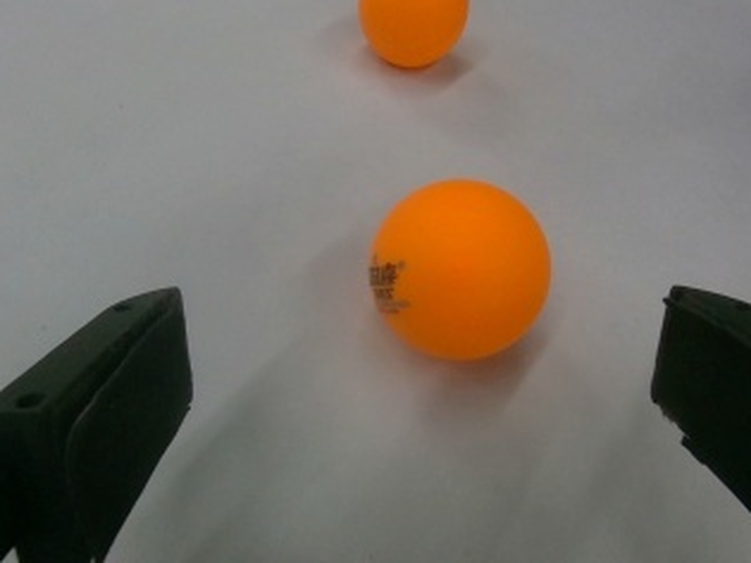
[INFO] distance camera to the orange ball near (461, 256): 10.0 centimetres
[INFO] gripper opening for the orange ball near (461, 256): 3.7 centimetres
